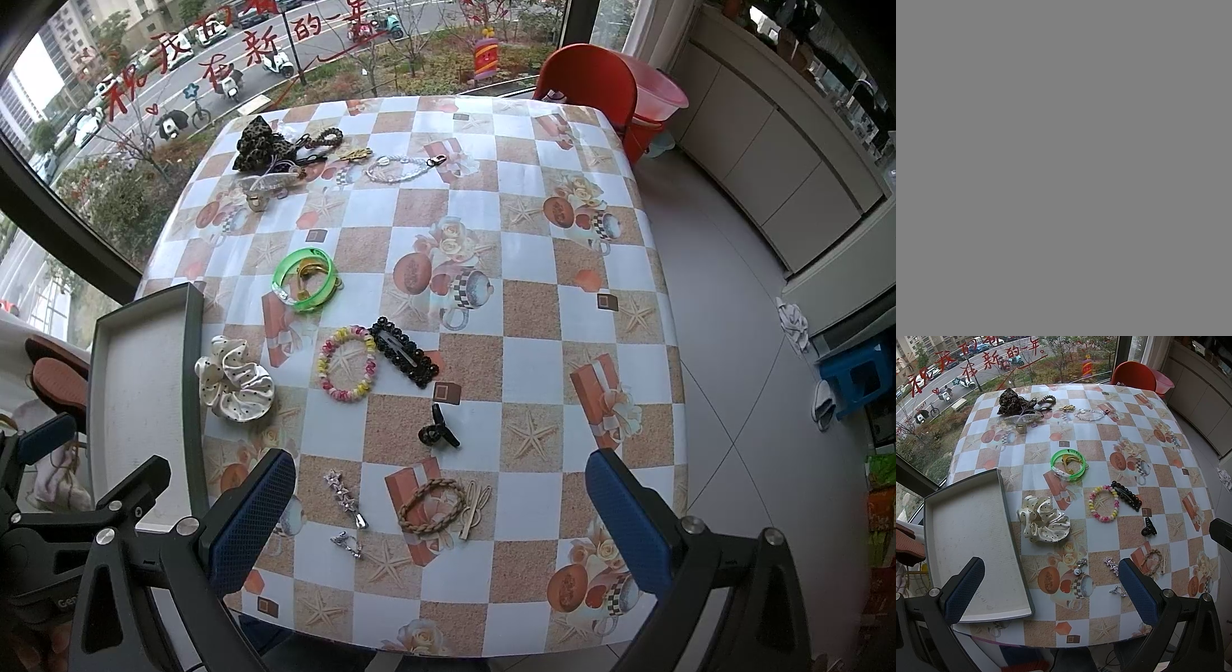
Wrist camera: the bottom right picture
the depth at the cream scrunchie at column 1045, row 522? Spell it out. two hundred eighty-nine millimetres
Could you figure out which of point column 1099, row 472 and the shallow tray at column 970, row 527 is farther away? point column 1099, row 472
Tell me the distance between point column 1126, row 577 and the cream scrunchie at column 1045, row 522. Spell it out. two hundred ten millimetres
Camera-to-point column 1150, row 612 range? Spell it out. sixty-one millimetres
